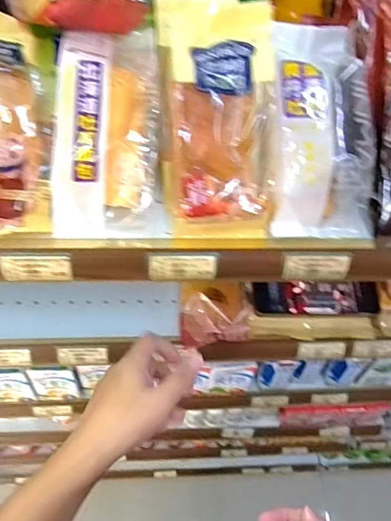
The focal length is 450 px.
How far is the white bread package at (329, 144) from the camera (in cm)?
40.6
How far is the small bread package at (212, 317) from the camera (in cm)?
55.7
